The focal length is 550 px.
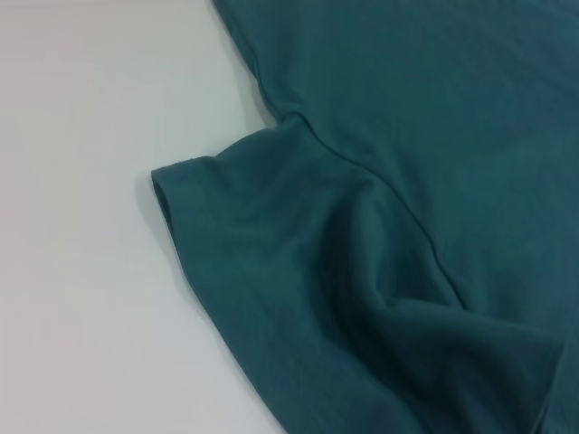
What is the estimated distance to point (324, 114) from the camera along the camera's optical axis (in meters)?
0.302

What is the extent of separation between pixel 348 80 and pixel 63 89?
15.7 centimetres

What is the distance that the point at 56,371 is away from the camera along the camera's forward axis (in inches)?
7.68

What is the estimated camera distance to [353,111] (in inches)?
12.14

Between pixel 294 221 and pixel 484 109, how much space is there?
153mm

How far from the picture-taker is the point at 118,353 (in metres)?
0.203

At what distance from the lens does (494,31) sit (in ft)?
1.285

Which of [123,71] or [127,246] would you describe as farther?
[123,71]

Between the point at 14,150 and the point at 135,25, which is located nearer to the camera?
the point at 14,150

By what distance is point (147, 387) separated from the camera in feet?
0.648

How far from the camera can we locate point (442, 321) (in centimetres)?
21.5

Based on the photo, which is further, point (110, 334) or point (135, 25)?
point (135, 25)

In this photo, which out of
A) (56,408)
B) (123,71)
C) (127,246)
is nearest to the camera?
(56,408)

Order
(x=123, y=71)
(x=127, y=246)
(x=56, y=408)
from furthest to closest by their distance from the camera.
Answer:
(x=123, y=71) → (x=127, y=246) → (x=56, y=408)

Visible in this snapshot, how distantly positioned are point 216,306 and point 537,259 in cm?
15.5

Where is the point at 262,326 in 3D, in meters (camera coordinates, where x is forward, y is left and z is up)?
(0.220, 0.008, -0.042)

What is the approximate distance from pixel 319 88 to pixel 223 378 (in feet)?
0.589

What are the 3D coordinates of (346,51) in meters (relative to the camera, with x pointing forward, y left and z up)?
(0.344, -0.039, 0.106)

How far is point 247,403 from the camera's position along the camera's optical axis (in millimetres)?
201

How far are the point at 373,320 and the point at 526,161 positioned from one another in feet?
0.495

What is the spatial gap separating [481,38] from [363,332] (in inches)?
9.99

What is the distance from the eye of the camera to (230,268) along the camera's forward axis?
0.233 meters

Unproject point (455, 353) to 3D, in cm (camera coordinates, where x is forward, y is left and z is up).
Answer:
(21.7, -6.7, -5.2)
